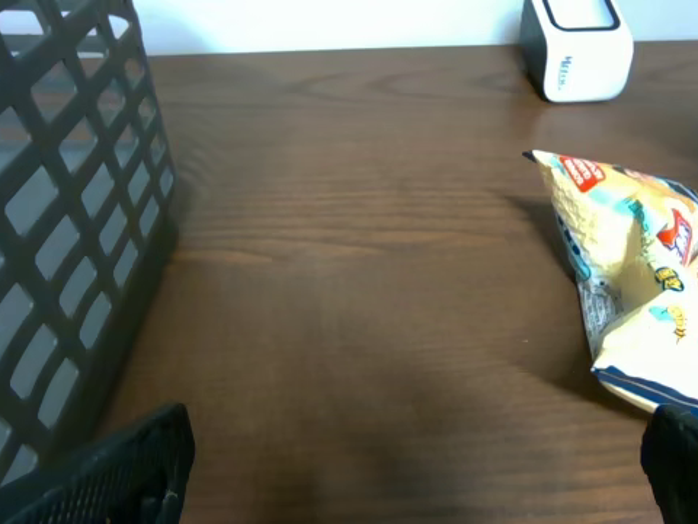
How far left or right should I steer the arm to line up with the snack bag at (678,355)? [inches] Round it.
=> 4 inches to the right
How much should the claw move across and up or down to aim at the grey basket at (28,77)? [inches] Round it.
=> 5 inches to the left / 2 inches up
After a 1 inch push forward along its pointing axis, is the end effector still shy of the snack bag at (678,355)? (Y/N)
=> Y
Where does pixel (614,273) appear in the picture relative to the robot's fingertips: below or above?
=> above
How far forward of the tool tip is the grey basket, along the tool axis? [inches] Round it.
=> 4 inches
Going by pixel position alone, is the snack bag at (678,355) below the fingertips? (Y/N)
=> N
